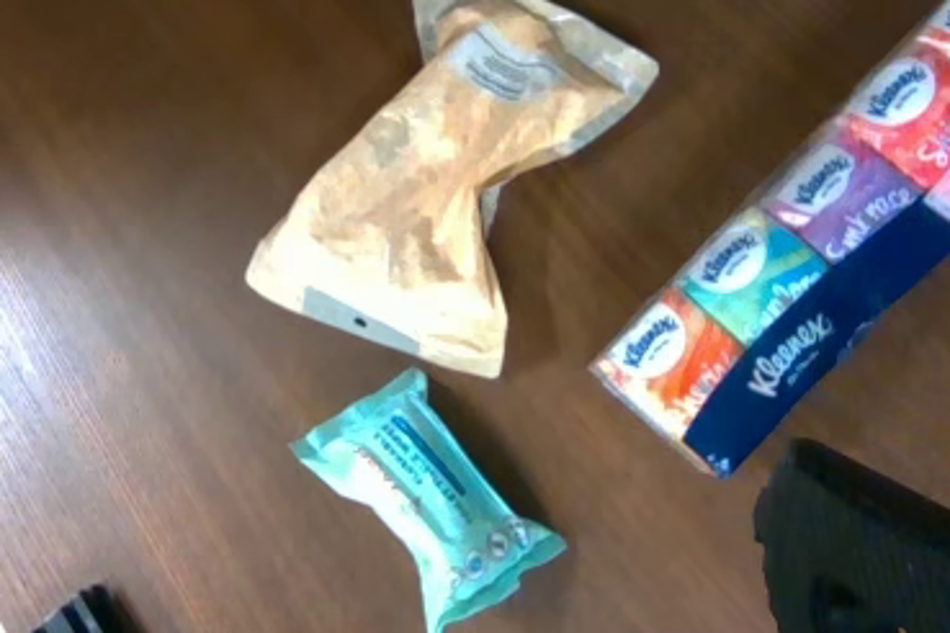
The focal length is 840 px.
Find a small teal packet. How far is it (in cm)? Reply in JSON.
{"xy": [428, 503], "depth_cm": 39.4}
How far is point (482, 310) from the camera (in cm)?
42.5
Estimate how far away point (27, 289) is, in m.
0.516
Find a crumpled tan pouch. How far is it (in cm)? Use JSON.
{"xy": [431, 173], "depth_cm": 45.9}
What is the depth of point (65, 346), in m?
0.501
